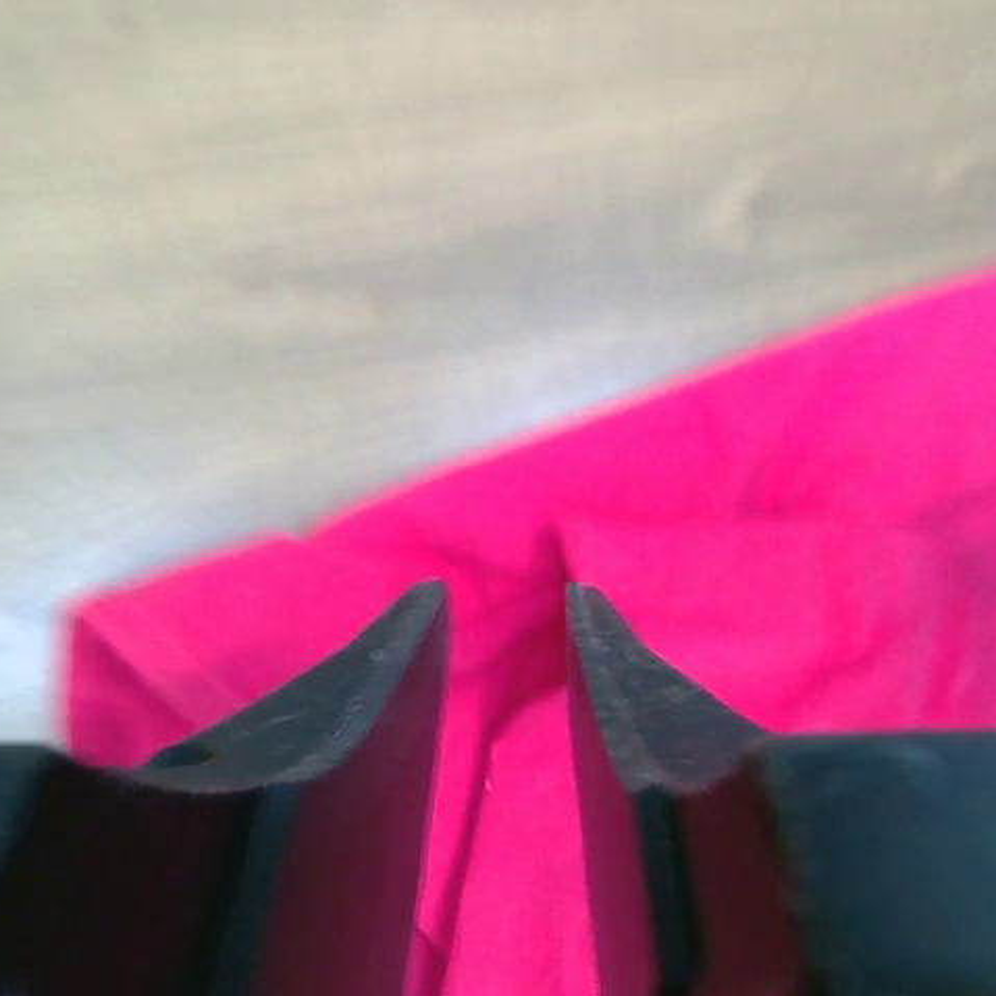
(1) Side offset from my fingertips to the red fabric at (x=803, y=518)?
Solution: Roughly 96 mm right for the red fabric.
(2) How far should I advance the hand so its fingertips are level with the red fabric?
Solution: Still 90 mm.
